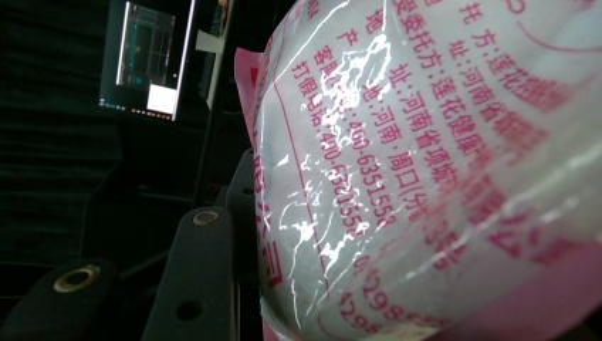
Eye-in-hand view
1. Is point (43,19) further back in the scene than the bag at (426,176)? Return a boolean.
true
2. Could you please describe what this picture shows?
A shiny plastic bag with pink Chinese printing and white contents is seen close up beside dark gripper parts, with a lit screen in the dim background.
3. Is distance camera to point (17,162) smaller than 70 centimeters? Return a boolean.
false
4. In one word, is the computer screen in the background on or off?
On
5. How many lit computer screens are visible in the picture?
One screen
